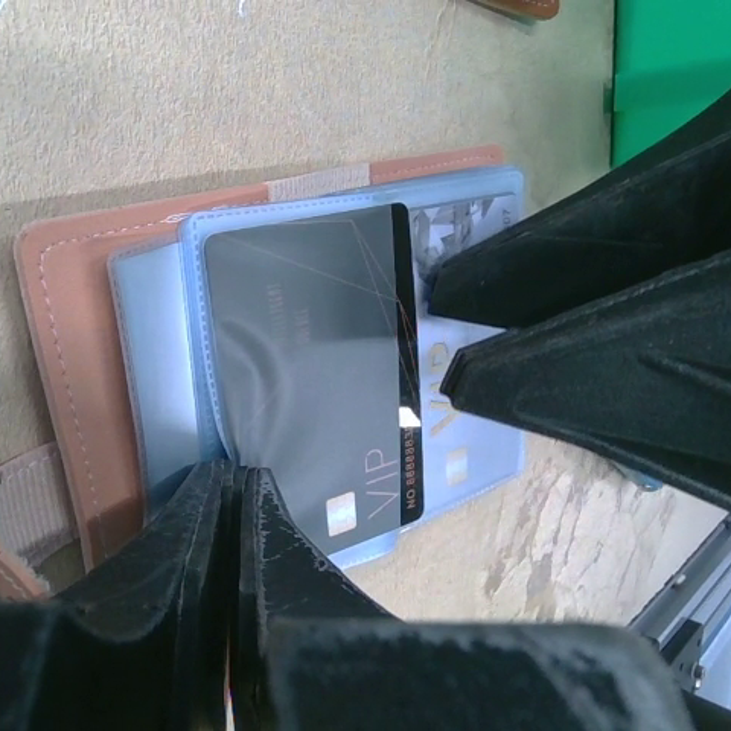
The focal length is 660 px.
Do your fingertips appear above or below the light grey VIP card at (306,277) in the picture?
below

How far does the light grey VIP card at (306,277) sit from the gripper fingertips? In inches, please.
1.9

